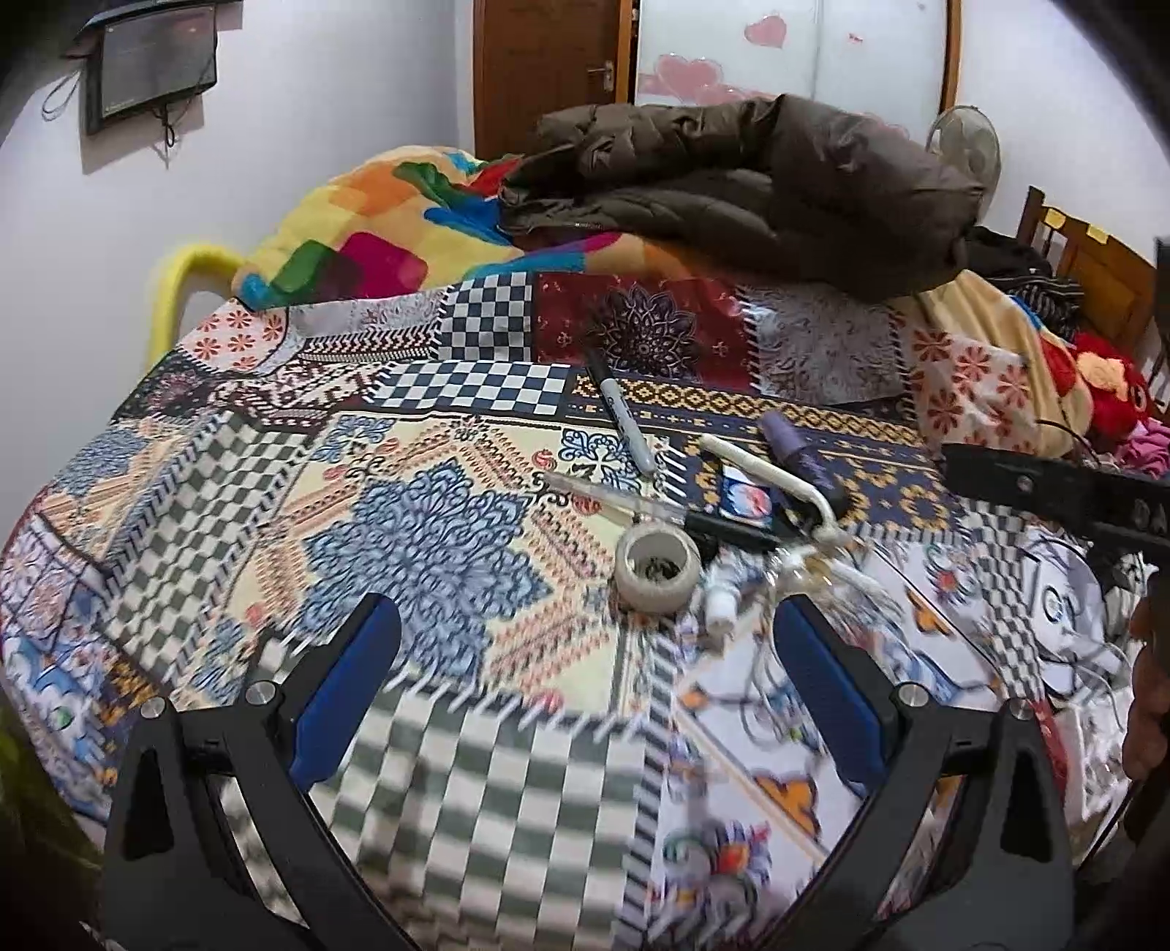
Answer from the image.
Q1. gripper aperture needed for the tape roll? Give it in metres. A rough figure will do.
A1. 0.04

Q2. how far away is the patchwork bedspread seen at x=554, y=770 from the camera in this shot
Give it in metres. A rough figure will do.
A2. 0.15

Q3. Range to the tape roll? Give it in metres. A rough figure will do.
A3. 0.20

